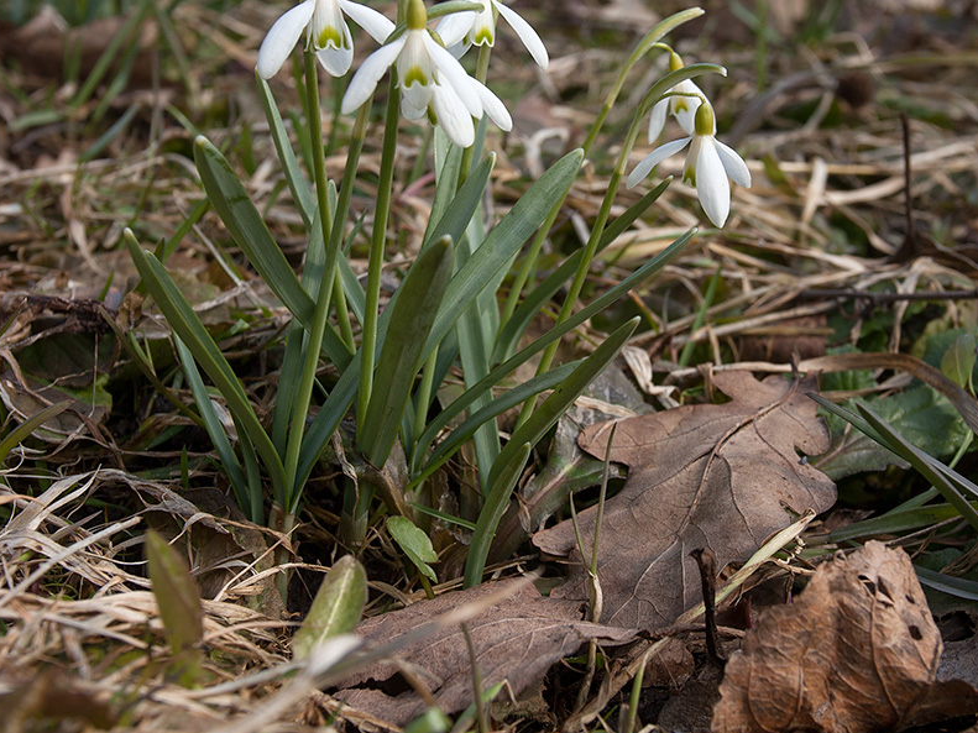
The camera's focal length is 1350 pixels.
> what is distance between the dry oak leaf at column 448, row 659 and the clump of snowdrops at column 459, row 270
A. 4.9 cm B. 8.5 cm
B.
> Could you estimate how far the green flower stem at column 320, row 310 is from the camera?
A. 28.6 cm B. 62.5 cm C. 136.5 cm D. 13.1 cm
A.
